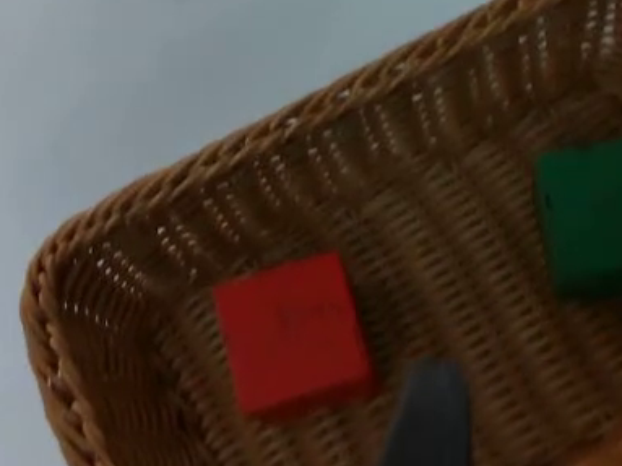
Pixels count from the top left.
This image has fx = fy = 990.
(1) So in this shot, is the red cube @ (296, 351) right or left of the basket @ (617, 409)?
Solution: Left
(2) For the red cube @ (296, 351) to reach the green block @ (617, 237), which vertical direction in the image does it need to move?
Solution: Up
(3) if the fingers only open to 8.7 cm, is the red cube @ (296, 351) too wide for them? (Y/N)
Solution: N
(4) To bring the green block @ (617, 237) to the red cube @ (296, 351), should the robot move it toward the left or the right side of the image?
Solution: Left
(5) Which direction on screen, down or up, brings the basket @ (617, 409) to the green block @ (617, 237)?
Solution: Up
